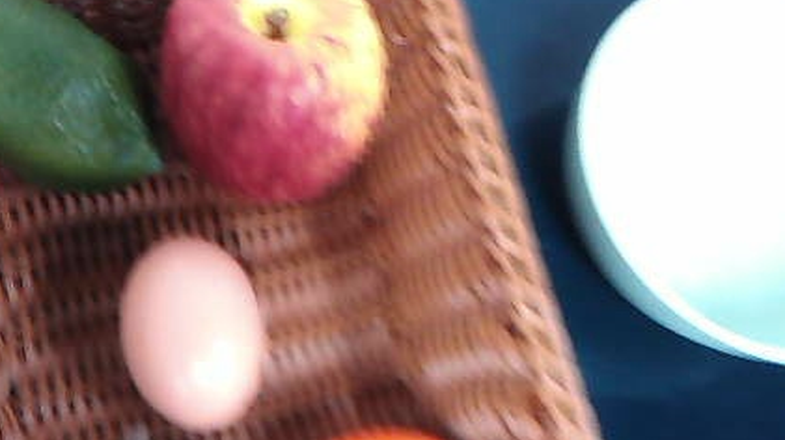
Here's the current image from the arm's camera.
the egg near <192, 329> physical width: 4 cm
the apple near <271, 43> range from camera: 24 cm
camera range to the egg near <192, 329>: 25 cm
